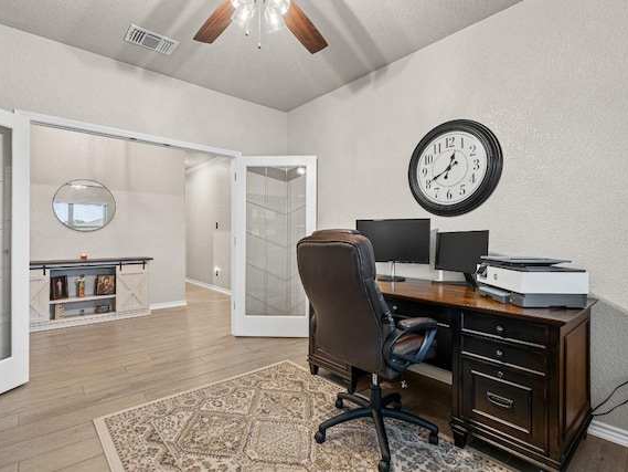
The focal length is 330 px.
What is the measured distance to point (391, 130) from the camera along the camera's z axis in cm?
311

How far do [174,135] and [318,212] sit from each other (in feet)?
5.73

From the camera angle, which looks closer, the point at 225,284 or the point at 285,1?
the point at 285,1

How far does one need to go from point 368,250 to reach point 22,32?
3232 millimetres

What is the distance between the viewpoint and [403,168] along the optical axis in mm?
3017

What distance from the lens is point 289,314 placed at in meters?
3.93

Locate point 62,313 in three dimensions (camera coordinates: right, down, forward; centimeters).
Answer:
(-328, 101, 430)

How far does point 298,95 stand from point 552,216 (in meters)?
2.85

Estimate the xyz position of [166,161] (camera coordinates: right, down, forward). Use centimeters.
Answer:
(-245, -122, 547)

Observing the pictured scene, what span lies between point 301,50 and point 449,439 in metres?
3.13

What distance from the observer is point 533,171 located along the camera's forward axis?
2.24 m

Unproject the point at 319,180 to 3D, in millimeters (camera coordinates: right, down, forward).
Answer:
(66, -650, 3891)

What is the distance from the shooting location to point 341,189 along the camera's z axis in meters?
3.61

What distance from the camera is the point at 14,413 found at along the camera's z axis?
215cm

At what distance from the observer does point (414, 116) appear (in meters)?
2.93

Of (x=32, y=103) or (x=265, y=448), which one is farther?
(x=32, y=103)

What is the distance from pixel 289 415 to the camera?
2.16 m

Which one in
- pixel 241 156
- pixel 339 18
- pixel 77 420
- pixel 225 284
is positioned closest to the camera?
pixel 77 420

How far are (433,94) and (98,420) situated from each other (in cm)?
340

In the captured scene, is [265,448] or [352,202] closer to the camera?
[265,448]

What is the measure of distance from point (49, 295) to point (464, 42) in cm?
523

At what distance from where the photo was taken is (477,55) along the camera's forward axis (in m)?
2.51

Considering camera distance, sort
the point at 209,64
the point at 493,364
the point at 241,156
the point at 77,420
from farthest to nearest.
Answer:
the point at 241,156, the point at 209,64, the point at 77,420, the point at 493,364
